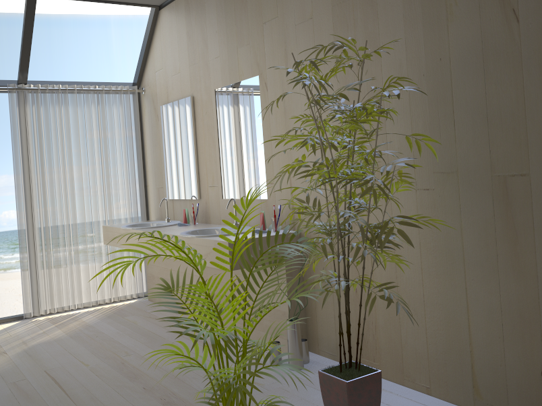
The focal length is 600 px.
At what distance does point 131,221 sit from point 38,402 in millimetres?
2628

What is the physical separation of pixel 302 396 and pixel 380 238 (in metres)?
1.17

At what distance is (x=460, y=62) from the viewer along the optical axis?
269 cm

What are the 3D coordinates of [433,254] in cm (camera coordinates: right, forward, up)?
(79, 294, -25)

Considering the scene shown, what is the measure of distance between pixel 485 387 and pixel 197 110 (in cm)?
312

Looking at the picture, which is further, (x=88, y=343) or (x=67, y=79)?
(x=67, y=79)

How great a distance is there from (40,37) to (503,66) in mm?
14498

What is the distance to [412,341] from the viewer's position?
3.12 metres

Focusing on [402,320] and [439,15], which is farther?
[402,320]

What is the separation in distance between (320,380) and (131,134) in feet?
12.3

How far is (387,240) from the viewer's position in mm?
2378

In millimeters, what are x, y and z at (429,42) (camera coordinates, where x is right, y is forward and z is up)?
(760, 2823, 768)

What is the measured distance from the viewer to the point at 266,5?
3.94 metres

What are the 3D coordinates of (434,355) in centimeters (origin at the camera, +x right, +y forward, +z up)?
(81, 300, -75)

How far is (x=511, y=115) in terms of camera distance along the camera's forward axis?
2.51 metres

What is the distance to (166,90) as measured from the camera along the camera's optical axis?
5.42 m

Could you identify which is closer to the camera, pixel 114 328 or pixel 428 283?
pixel 428 283

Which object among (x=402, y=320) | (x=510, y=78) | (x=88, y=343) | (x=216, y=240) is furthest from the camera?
(x=88, y=343)

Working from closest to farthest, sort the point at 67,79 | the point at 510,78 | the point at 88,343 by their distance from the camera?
1. the point at 510,78
2. the point at 88,343
3. the point at 67,79

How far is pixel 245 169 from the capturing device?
4.37m

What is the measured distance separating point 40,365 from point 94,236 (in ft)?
6.07

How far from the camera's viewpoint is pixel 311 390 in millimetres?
3223

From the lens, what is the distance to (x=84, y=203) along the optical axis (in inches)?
220
